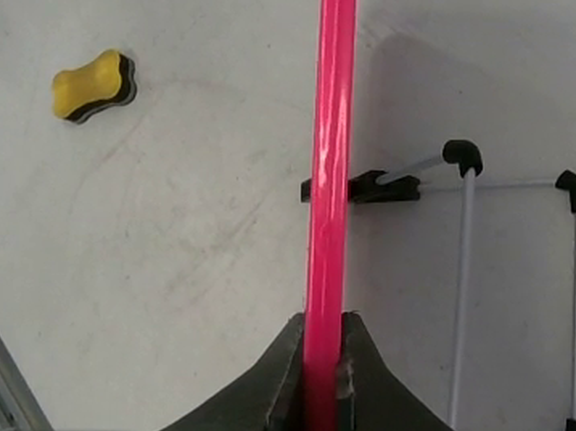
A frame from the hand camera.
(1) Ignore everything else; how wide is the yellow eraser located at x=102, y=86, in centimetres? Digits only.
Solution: 3.6
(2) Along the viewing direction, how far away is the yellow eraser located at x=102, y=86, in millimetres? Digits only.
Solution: 483
